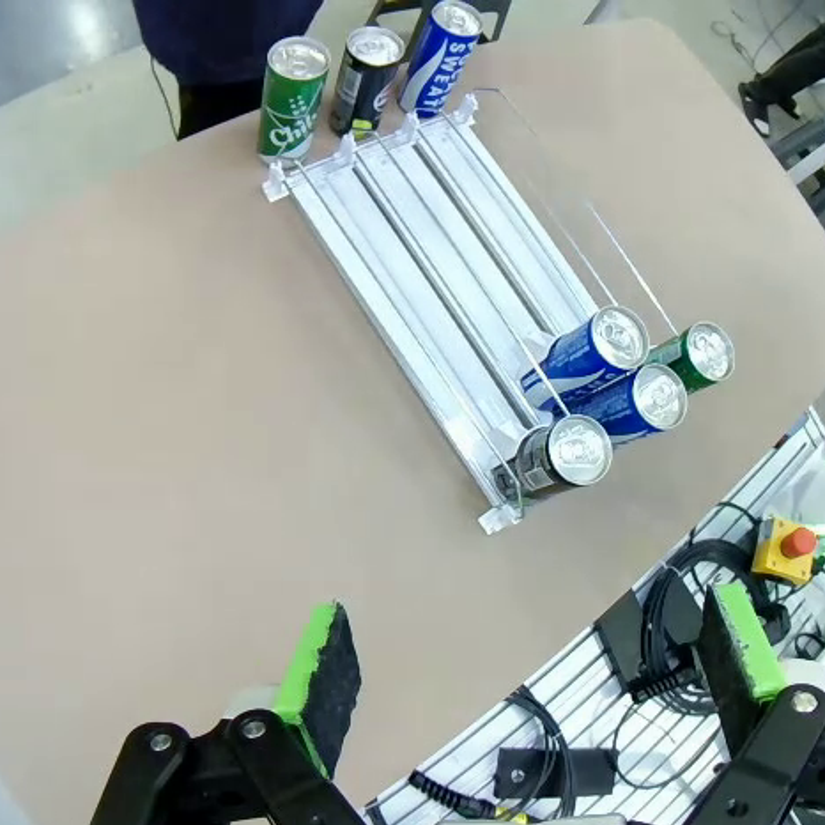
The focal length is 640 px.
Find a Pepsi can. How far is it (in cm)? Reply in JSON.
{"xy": [599, 353], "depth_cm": 46.9}
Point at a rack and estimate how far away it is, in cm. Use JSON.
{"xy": [466, 284], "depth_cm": 59.5}
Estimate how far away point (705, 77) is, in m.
0.84
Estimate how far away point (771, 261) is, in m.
0.78
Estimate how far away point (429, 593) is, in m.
0.53
